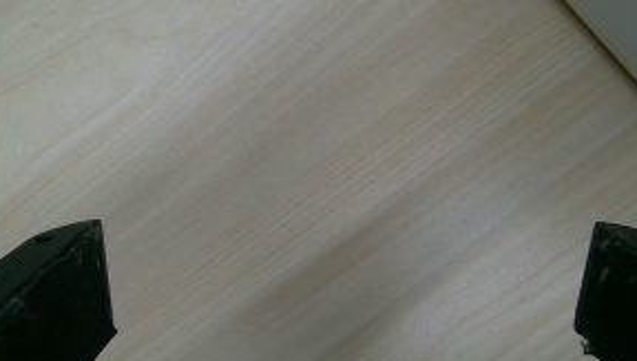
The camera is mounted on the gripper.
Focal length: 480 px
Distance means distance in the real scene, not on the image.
spatial distance pixel column 520, row 224 to pixel column 118, row 271	5.9 inches.
spatial distance pixel column 306, row 3 to pixel column 357, row 69	1.3 inches.
spatial distance pixel column 576, row 32 to pixel column 432, row 125	2.6 inches.
pixel column 357, row 69 depth from viewpoint	7.3 inches.
pixel column 306, row 326 depth value	6.8 inches.
